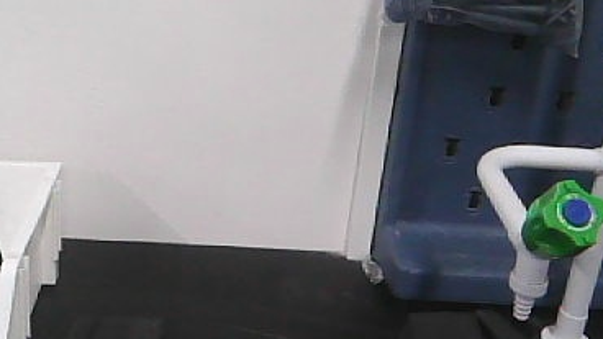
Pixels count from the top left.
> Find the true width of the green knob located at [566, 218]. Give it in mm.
43 millimetres
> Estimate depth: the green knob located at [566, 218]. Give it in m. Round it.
0.48 metres
